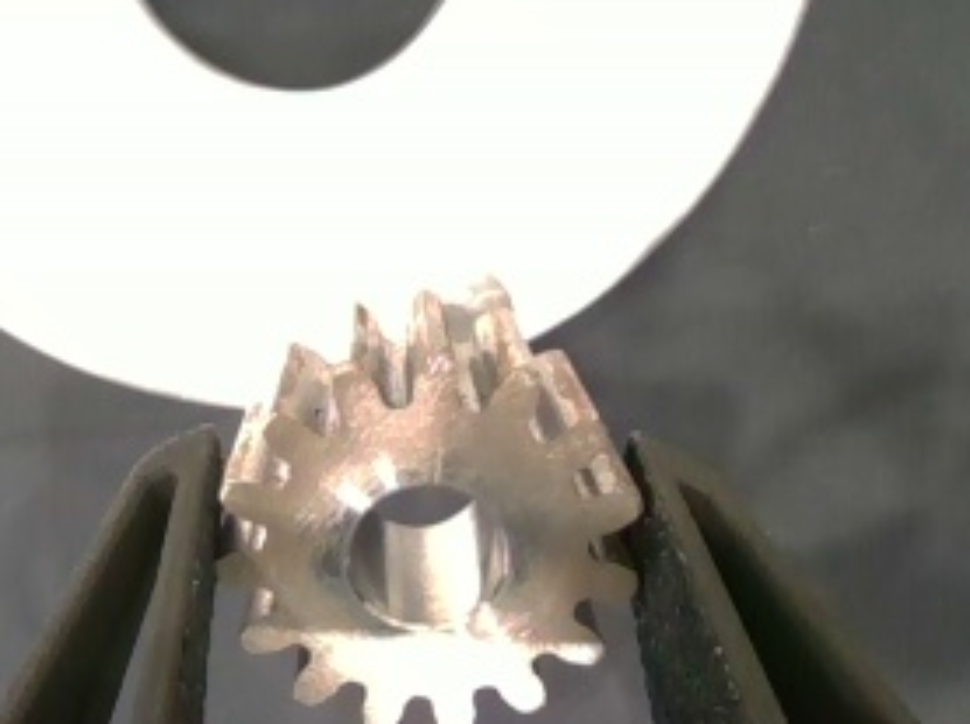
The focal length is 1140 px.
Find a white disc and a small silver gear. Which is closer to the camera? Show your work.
White disc: at (162, 211), depth ≈ 16.1 cm
Small silver gear: at (397, 589), depth ≈ 11.8 cm
Compare the depths: 11.8 < 16.1
Closer to the camera: small silver gear
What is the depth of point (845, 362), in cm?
18.2
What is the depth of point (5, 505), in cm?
18.4
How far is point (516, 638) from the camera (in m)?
0.12
